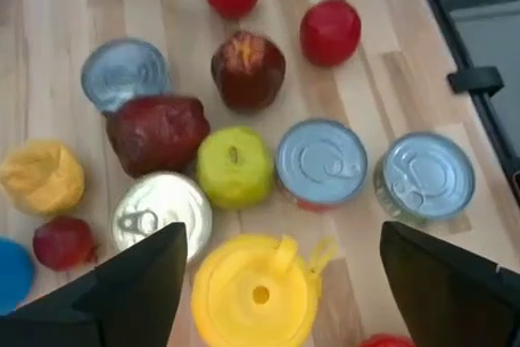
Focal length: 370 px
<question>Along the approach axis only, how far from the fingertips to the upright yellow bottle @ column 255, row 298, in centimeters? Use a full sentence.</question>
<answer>The forward distance from the fingertips along the tool axis to the upright yellow bottle @ column 255, row 298 is 3.7 cm.</answer>
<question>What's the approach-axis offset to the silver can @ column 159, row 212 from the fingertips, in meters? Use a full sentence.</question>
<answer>In the pointing direction, the distance still to close between the jaws and the silver can @ column 159, row 212 is 0.192 m.</answer>
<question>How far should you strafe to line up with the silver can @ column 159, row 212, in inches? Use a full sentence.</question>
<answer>The lateral offset of the silver can @ column 159, row 212 from the gripper fingertips is 3.7 in left.</answer>
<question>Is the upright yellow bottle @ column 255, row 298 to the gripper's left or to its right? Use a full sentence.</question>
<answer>The side of the gripper that the upright yellow bottle @ column 255, row 298 is on is the left.</answer>
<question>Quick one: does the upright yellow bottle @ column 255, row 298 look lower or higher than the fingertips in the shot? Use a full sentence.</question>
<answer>The upright yellow bottle @ column 255, row 298 is lower in the shot.</answer>
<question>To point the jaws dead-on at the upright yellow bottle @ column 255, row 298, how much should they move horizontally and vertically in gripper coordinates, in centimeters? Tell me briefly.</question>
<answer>It's 1.0 cm left and 5.2 cm down.</answer>
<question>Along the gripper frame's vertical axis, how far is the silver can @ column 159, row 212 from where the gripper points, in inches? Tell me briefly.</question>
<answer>Move 3.4 in down.</answer>
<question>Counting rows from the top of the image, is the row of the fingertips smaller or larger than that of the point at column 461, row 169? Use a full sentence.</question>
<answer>The row number is larger for the fingertips.</answer>
